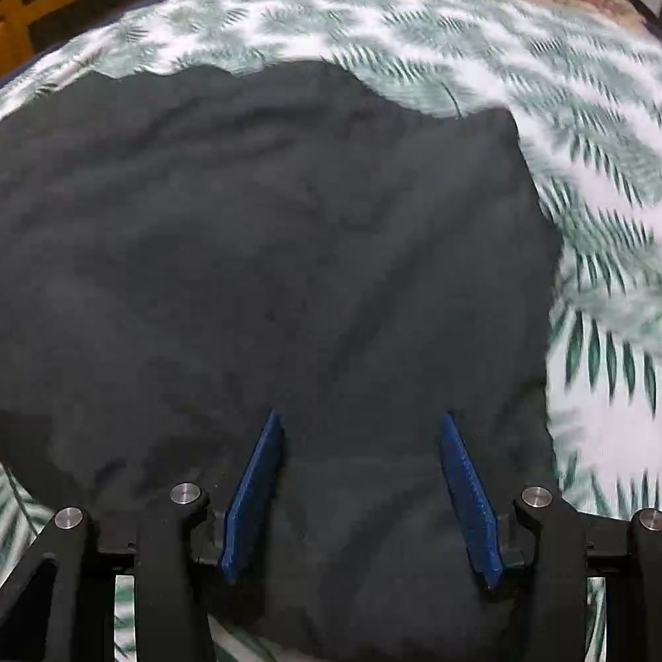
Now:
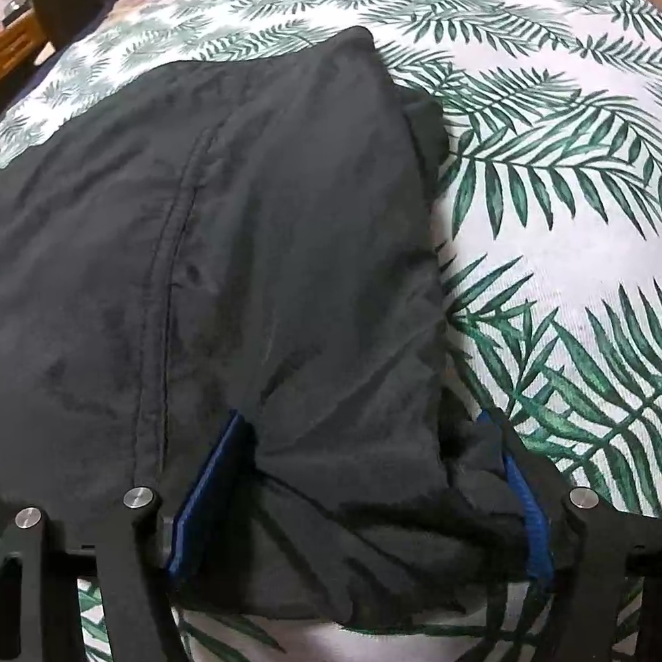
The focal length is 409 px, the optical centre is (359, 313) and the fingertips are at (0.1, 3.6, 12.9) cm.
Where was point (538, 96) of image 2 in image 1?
[638, 259]
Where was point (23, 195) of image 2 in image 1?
[145, 135]
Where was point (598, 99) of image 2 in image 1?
out of view
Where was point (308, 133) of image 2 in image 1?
[454, 220]
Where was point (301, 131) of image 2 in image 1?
[447, 214]
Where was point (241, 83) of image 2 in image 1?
[394, 130]
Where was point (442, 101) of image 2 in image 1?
[562, 231]
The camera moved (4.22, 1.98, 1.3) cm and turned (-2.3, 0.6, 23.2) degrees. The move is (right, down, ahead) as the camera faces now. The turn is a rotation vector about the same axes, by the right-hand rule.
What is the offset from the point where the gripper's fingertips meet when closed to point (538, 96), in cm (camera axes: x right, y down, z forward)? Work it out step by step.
Match in image 1: (638, 259)
Lens distortion: too large to triangulate
Depth by eye ~ 21.0 cm
Right of the camera ~ 11.1 cm
Down from the camera ~ -13.4 cm
From the fingertips = (right, down, depth) - fingertips = (11.1, -13.4, 21.0) - (0.1, 3.6, 12.9) = (11.0, -17.0, 8.1) cm
If I closed now, would that point be between the fingertips? no
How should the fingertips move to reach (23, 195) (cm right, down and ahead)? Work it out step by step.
Match in image 1: (145, 135)
Lens distortion: too large to triangulate
Depth by eye ~ 19.9 cm
Right of the camera ~ -22.9 cm
Down from the camera ~ -8.0 cm
From the fingertips = (right, down, depth) - fingertips = (-22.9, -8.0, 19.9) - (0.1, 3.6, 12.9) = (-23.0, -11.6, 7.0) cm
If I closed now, would that point be between the fingertips? no
